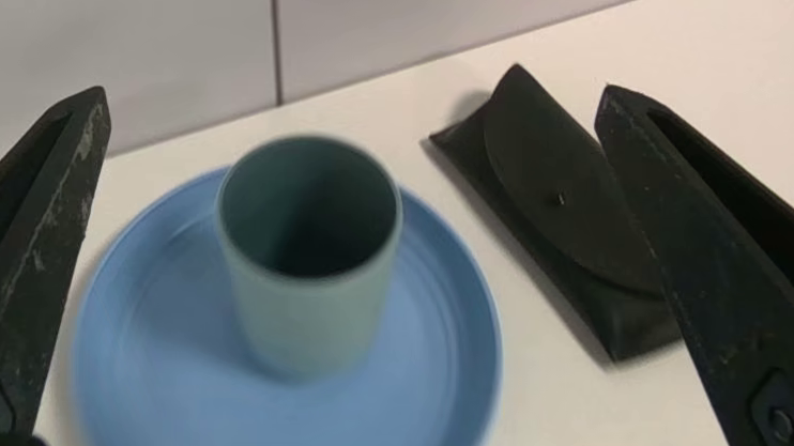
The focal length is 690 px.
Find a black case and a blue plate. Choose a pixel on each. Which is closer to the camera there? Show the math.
Black case: pixel (520, 150), depth ≈ 38.7 cm
Blue plate: pixel (197, 426), depth ≈ 32.0 cm
Comparison: 32.0 < 38.7
Closer to the camera: blue plate
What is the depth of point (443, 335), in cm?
34.0
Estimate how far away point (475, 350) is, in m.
0.324
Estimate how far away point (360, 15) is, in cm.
42.9
